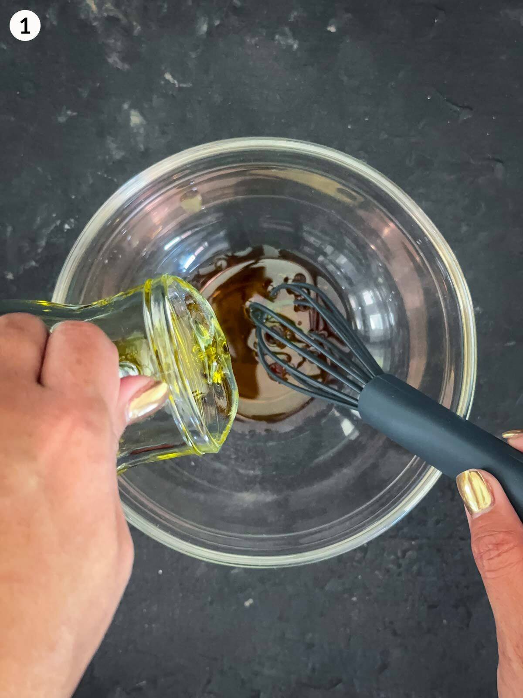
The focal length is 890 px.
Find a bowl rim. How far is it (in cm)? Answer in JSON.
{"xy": [432, 238], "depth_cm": 45.4}
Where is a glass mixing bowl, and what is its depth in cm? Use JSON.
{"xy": [367, 274], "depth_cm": 48.5}
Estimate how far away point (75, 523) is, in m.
0.346
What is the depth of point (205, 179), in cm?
46.5
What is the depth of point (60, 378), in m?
0.350
